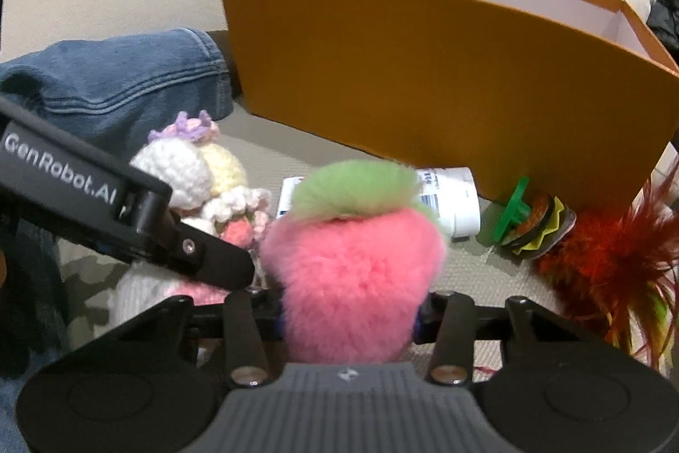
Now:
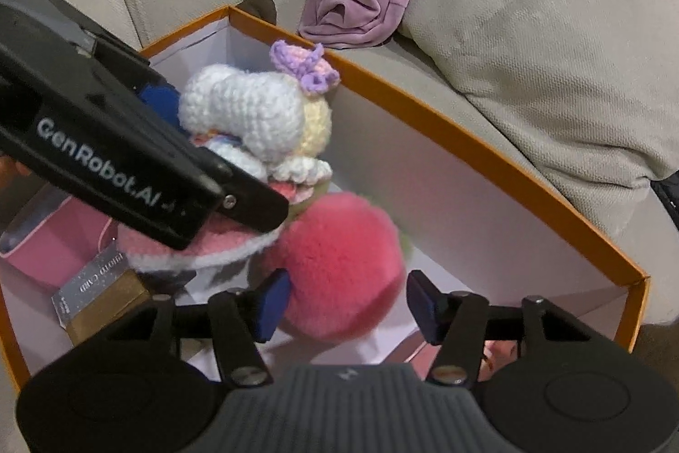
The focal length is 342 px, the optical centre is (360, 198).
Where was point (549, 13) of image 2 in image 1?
out of view
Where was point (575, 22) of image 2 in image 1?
out of view
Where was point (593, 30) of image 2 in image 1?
out of view
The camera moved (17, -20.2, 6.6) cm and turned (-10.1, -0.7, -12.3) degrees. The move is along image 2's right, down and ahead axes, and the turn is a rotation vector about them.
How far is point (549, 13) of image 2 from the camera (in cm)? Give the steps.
Match in image 1: out of view, so can't triangulate
Estimated depth ~ 25.6 cm
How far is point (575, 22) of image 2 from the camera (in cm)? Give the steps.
Match in image 1: out of view, so can't triangulate
Estimated depth ~ 25.1 cm
